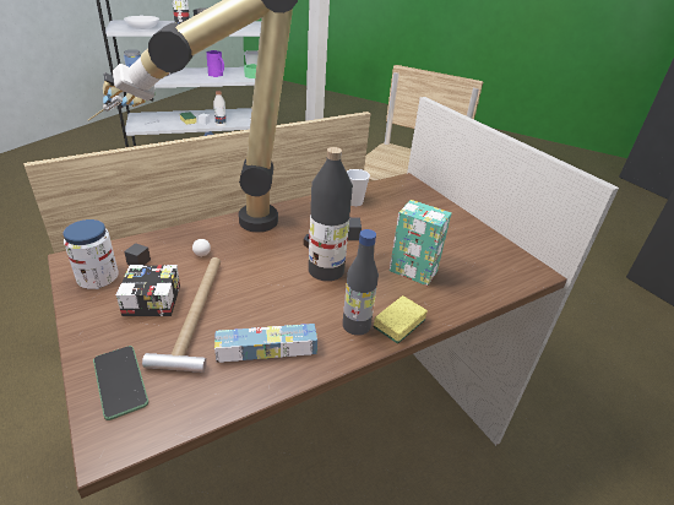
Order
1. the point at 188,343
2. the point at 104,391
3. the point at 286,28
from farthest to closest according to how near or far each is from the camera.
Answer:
the point at 286,28 → the point at 188,343 → the point at 104,391

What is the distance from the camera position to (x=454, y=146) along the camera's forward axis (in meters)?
1.374

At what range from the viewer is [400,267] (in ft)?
3.660

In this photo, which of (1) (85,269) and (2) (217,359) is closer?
(2) (217,359)

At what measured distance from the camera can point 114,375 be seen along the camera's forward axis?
825 millimetres

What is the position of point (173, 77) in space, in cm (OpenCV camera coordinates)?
(-81.7, -87.2, 227.1)

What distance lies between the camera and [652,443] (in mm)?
1625

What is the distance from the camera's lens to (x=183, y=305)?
991 millimetres

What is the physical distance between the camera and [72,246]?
0.942 m

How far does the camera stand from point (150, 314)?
37.60 inches

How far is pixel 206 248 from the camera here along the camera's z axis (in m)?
1.112

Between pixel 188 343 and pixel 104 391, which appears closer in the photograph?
pixel 104 391

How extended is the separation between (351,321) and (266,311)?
18.7cm

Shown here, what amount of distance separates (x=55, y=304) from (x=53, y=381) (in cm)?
86.2

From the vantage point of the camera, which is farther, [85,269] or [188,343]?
[85,269]

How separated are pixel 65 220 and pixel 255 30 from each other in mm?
1361

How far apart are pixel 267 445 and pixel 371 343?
0.772 metres

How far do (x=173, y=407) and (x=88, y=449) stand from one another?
0.445 ft

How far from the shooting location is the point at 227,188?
5.194ft

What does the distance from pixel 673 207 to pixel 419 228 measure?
169.4cm

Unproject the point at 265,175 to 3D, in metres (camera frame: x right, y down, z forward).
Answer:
(-0.178, -0.190, 1.142)

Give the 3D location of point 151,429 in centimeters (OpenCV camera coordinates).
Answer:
(-30.3, 28.9, 75.6)

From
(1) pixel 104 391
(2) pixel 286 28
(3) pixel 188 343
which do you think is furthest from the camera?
(2) pixel 286 28
